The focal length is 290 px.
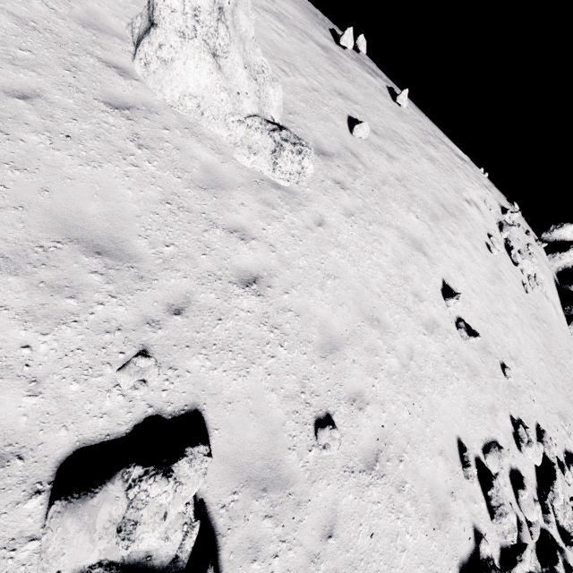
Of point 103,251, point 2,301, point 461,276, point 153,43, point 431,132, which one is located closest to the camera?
point 2,301

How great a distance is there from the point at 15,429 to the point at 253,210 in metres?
5.02

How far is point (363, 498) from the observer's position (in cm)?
502

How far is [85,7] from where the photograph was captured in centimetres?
607

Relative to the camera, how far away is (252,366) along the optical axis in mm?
4750

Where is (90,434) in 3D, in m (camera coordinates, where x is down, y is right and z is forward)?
(1.70, -2.24, 3.28)

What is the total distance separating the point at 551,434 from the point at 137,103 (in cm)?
1633

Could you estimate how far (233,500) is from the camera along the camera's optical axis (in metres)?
3.84

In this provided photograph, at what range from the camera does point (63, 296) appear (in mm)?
3658

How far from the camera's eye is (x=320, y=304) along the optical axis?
624 centimetres

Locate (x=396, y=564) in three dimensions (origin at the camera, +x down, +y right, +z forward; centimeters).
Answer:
(474, 187, 489)

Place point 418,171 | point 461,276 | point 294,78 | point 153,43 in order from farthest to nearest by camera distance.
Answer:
1. point 418,171
2. point 461,276
3. point 294,78
4. point 153,43

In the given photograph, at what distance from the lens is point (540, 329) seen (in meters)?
14.4

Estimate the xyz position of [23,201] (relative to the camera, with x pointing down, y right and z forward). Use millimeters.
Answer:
(-1137, -3531, 3850)

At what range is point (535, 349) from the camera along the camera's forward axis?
12.8 meters

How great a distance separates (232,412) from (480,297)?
11110mm

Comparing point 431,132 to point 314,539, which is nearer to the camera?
point 314,539

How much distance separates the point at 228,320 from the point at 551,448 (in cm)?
1213

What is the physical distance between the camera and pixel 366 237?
8.30m

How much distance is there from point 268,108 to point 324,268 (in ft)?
15.4

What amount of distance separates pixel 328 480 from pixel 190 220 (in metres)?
5.07

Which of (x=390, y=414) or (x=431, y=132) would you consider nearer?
(x=390, y=414)

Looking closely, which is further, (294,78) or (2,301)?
(294,78)
